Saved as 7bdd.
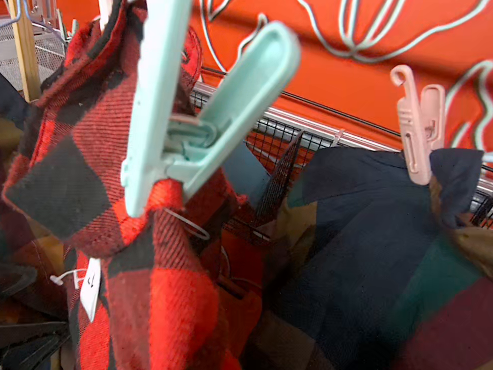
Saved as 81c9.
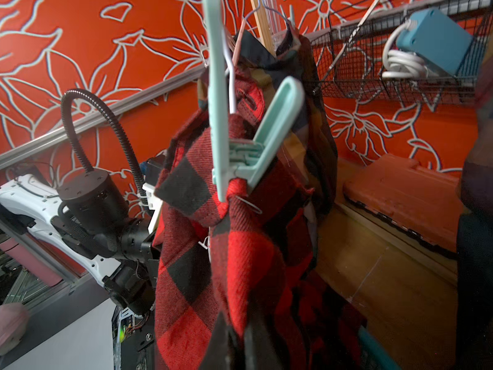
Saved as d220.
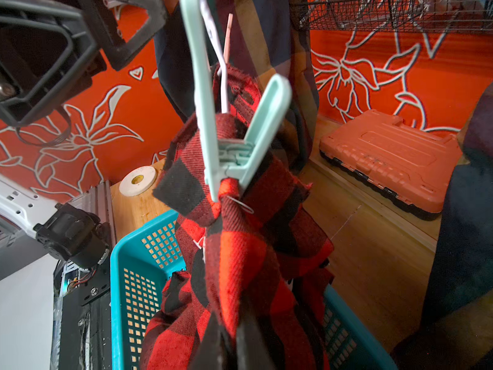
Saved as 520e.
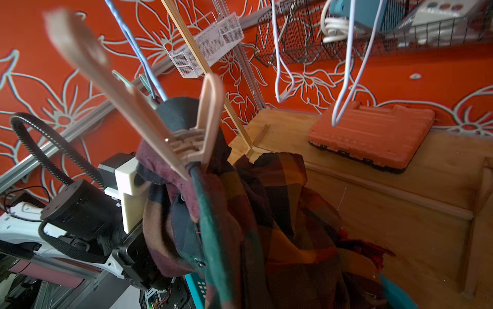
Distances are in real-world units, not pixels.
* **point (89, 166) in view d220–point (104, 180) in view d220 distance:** 68 mm
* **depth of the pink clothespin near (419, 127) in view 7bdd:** 240 mm
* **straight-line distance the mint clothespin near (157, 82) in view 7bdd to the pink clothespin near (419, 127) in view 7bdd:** 210 mm
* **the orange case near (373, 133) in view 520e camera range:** 476 mm
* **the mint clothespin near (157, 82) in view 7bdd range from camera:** 69 mm
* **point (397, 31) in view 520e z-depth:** 302 mm
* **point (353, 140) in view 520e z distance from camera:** 490 mm
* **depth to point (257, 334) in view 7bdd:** 375 mm
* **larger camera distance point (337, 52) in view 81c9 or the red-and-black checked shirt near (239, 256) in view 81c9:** point (337, 52) in view 81c9
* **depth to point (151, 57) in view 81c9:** 628 mm
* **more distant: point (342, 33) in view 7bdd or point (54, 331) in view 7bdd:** point (342, 33) in view 7bdd
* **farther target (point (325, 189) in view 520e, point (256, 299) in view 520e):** point (325, 189) in view 520e
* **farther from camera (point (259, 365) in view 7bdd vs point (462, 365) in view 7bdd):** point (259, 365) in view 7bdd
